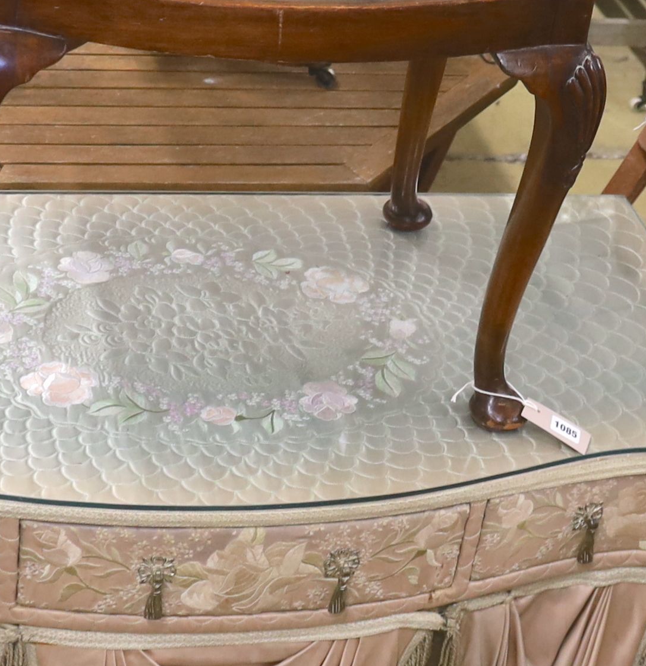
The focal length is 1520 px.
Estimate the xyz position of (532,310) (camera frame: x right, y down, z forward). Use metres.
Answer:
(0.28, -0.03, 2.05)

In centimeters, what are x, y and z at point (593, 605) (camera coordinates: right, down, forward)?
(33, 33, 185)

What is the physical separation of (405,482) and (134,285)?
48 cm

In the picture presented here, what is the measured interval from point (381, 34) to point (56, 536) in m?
0.61

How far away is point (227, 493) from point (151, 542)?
0.10m

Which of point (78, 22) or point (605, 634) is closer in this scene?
point (78, 22)

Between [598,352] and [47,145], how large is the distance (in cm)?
92

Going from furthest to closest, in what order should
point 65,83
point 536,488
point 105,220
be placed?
point 65,83 → point 105,220 → point 536,488

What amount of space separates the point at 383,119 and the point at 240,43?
107 cm

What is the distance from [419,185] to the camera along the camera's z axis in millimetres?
2697

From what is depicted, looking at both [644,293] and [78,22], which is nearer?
[78,22]

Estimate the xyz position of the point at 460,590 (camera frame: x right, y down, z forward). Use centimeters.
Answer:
(16, 30, 176)

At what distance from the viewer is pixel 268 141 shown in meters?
2.48

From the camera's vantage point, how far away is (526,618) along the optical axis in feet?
6.05

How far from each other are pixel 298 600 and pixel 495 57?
62 cm

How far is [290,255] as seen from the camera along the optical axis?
2074 mm

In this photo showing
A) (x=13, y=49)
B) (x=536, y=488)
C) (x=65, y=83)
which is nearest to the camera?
(x=13, y=49)

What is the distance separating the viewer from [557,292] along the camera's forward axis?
6.88 feet

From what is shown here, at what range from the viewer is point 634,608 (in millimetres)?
1873

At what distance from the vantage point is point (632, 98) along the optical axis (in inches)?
165

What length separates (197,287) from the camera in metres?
1.98

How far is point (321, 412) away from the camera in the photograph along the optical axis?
5.90 feet

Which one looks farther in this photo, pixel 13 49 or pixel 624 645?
pixel 624 645
